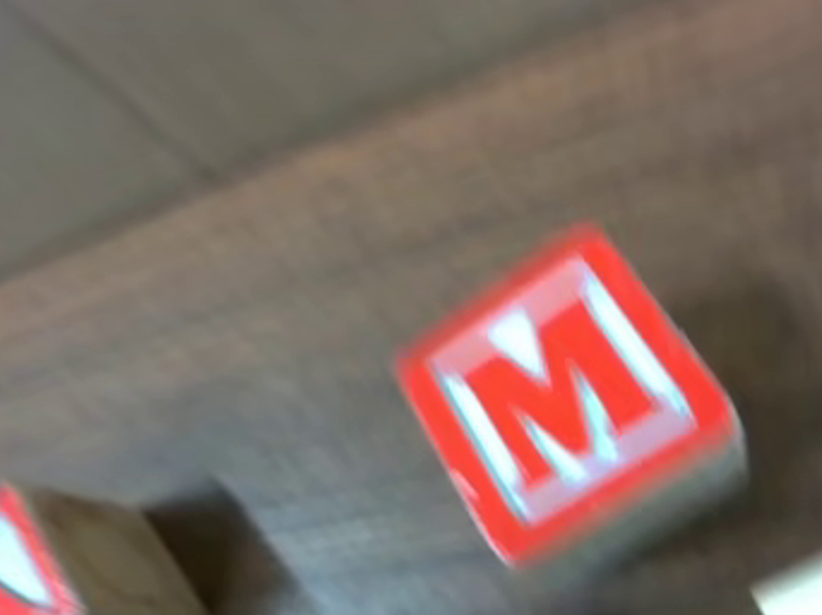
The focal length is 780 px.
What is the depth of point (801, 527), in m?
0.102
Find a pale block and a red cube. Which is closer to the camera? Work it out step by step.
Pale block: pixel (51, 608), depth ≈ 11.3 cm
Red cube: pixel (563, 390), depth ≈ 8.9 cm
Depths: 8.9 < 11.3
Closer to the camera: red cube
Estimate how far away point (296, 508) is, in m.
0.136
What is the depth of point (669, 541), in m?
0.109
